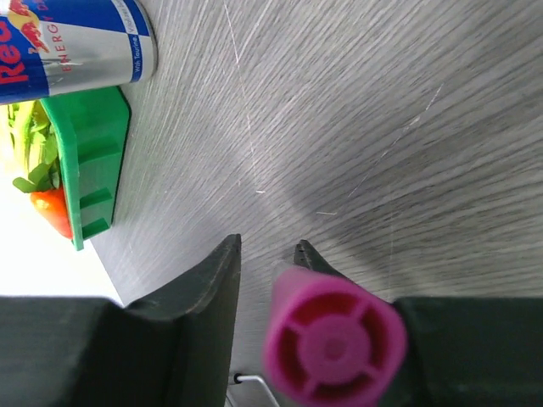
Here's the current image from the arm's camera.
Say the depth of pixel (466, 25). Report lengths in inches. Roughly 3.4in.
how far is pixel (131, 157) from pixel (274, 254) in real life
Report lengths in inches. approx 8.4in
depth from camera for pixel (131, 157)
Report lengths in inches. I'd say 13.2in.
